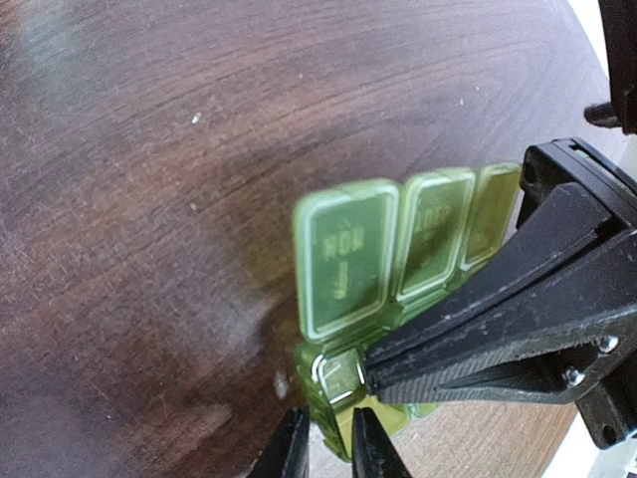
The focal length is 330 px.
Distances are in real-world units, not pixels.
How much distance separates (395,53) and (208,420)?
16.6 centimetres

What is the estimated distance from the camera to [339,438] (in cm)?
9.0

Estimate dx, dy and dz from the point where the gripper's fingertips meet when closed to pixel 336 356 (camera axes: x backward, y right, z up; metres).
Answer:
(0.004, 0.002, 0.024)

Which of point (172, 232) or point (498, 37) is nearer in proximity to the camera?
point (172, 232)

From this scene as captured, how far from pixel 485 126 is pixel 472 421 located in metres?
0.15

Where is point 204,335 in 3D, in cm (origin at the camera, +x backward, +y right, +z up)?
(-9.3, -3.7, -2.6)

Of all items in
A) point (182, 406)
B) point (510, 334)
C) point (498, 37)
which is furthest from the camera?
point (498, 37)

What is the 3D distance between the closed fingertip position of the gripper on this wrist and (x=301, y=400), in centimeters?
1.6

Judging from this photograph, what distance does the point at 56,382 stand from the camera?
7.1 cm

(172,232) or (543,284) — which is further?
(172,232)

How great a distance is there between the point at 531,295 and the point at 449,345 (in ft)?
0.08

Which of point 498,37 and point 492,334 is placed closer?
point 492,334

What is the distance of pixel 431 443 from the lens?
13.1cm

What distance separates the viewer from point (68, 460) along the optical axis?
68mm

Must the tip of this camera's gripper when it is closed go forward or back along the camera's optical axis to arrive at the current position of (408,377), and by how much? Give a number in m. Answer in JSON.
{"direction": "back", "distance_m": 0.018}

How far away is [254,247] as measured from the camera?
0.335ft

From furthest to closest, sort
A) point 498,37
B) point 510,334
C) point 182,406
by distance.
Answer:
point 498,37
point 182,406
point 510,334

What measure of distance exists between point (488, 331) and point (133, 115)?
11.5cm

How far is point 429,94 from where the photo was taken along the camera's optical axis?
142 millimetres

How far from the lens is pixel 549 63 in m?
0.23

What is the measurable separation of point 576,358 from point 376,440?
6.5 cm

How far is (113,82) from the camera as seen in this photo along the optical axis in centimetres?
8.3

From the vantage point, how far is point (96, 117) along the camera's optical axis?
3.16 inches

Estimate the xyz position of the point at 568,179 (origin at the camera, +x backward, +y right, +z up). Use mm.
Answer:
(-84, 75, 22)

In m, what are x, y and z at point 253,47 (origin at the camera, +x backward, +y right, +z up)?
(-0.104, -0.027, 0.073)

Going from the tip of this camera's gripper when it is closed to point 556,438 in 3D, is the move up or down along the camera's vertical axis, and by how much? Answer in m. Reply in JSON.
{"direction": "down", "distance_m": 0.098}

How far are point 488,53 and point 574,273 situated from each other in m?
0.18
